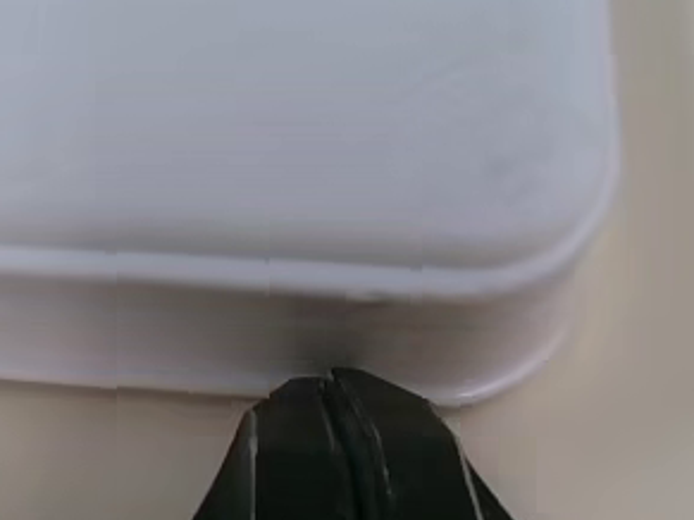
The estimated depth of the point at (287, 29) from the camera is 9.3 centimetres.
In camera coordinates, the point at (339, 342) has a depth of 9.0 centimetres.
The point at (84, 430) lies at roughly 10.3 centimetres from the camera.
The z-distance from the camera to the point at (516, 151) is 8.9 centimetres.
The distance from the camera to the point at (89, 79) is 9.0 centimetres.
The distance from the camera to the point at (44, 203) is 8.3 centimetres.
The depth at the point at (304, 161) is 8.5 centimetres.
